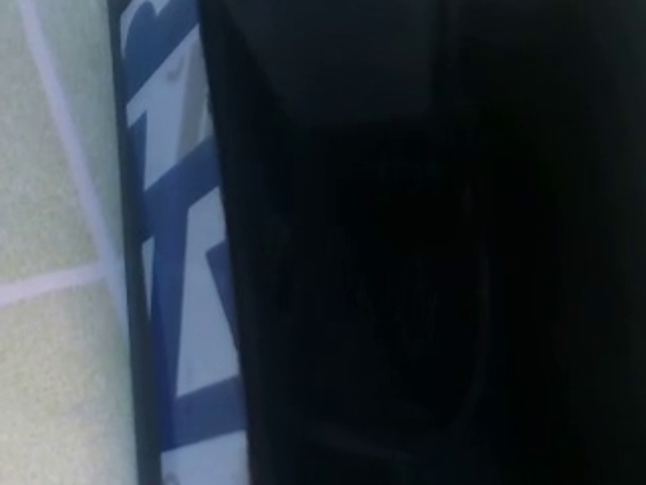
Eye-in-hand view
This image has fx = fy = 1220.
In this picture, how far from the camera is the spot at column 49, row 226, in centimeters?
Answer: 18.8 cm, roughly.
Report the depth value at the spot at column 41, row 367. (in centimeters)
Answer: Roughly 18.2 cm from the viewpoint.
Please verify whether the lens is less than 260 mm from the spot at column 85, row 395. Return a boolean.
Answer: true
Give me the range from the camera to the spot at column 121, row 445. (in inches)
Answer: 7.3 in or so.
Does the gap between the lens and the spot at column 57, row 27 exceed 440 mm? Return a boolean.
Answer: false
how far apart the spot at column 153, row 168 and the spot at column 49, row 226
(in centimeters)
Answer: Looks like 2.3 cm.
